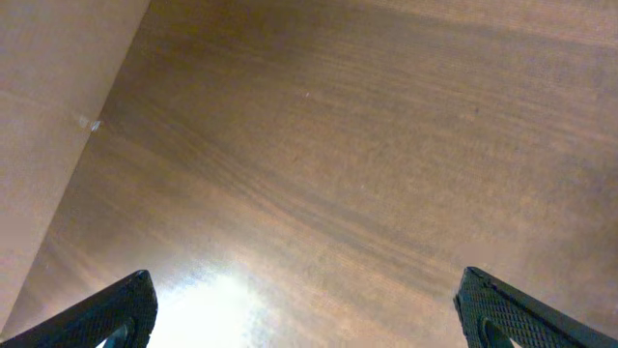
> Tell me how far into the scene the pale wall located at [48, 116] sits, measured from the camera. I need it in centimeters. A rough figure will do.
47 cm
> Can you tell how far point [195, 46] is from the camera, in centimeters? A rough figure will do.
47 cm
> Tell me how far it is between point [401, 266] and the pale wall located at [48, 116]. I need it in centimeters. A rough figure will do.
54 cm
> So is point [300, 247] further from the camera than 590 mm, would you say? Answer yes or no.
No
